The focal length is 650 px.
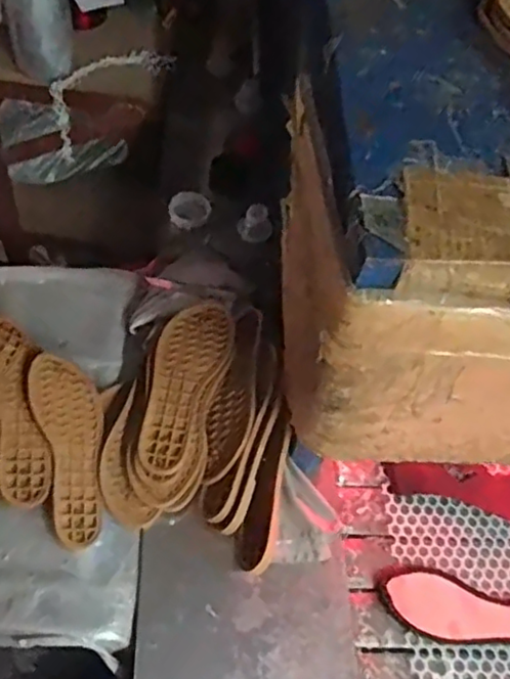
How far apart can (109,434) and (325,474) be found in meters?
0.28

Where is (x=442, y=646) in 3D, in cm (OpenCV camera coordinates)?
(21.2, 34.8, 72.8)

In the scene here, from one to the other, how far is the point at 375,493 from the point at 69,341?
1.496 feet

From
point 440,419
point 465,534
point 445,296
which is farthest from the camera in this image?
point 465,534

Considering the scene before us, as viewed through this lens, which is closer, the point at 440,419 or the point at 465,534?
the point at 440,419

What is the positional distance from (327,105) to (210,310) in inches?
12.73

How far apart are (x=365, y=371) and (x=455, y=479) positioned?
0.34 m

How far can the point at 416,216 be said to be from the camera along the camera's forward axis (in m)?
0.52

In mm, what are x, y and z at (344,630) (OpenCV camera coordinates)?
(99, 323, 709)

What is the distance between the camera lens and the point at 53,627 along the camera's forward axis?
66.3 centimetres

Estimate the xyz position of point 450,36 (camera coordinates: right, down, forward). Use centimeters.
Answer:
(19.3, -30.1, 66.8)

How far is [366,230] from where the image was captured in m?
0.51

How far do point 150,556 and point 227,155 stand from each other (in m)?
0.66

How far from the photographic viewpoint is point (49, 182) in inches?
47.62

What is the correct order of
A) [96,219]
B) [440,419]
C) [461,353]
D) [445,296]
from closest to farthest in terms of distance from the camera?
[445,296] → [461,353] → [440,419] → [96,219]

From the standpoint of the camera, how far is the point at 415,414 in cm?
64.5

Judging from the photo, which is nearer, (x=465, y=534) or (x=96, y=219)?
(x=465, y=534)

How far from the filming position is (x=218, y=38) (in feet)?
4.08

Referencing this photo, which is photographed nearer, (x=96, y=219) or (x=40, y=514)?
(x=40, y=514)

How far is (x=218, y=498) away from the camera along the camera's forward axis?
0.74 meters

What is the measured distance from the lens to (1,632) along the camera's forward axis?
64.9 cm

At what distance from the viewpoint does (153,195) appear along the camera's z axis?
49.89 inches

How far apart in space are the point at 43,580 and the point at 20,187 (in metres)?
0.78
